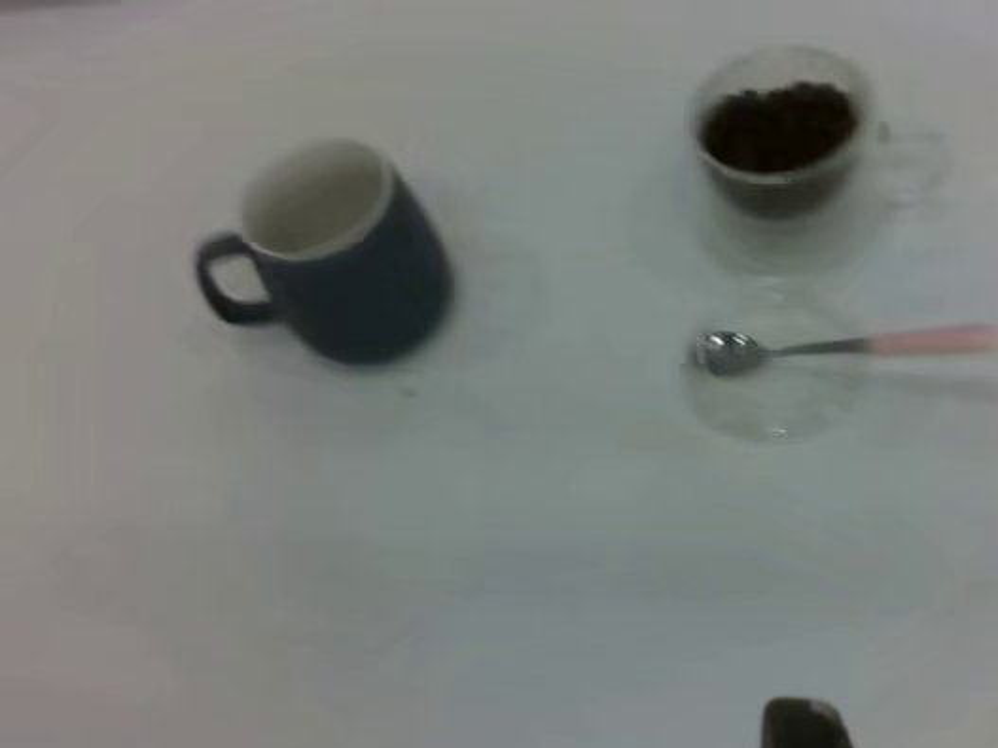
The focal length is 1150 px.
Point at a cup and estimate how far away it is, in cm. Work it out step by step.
Location: (347, 254)
Opposite edges: (259, 176), (388, 361)
Size in the image = sqrt((388 - 259)^2 + (361 - 176)^2) = 226 px
True size: about 11.0 cm
Distance from the camera = focal length * true size / size in the image = 1150 * 11.0 / 226 = 56.0 cm
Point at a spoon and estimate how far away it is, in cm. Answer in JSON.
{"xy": [722, 351], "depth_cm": 57.6}
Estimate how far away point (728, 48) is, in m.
0.677
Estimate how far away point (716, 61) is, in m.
0.674
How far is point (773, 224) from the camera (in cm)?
56.9
